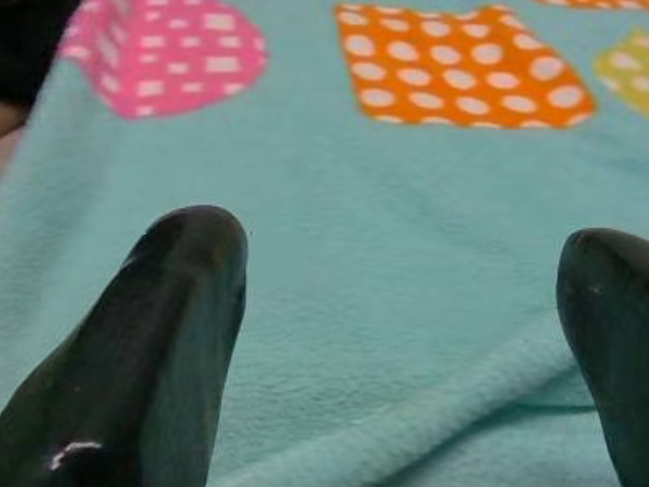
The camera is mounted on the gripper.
### how far is the spot at pixel <228, 71> from the spot at pixel <164, 314> in real life
Give it in centimetres. Round it.
about 31 centimeters

### is the spot at pixel <164, 314> closer than 14 centimeters to the camera
(yes/no)
yes

### 40 centimeters — is the spot at pixel <45, 315> closer than that to the camera? (yes/no)
yes

### Say the depth of the spot at pixel <208, 225>. Give it in centimetres. Round it.
about 9 centimeters

### Could you estimate how far the spot at pixel <231, 314> is from the camera in centimetres? Round it.
about 10 centimeters

### Relative to the camera, is the spot at pixel <228, 71> nearer than the spot at pixel <154, 261>? (yes/no)
no

### How far into the scene is the spot at pixel <325, 253>, counting from the camera in centimetres? Round it.
about 27 centimeters

